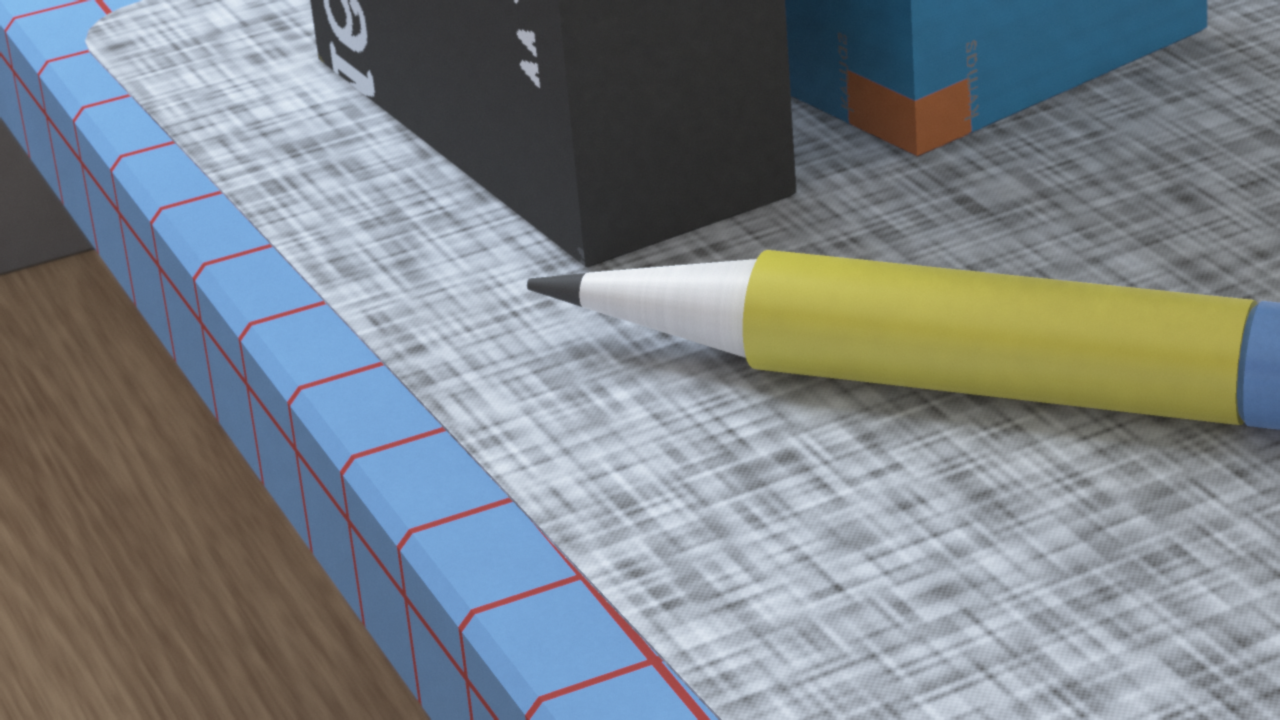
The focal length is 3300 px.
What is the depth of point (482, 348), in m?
0.47
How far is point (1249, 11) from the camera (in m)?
0.55
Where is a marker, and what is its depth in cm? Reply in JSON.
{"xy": [961, 331], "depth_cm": 44.2}
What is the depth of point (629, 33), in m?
0.48
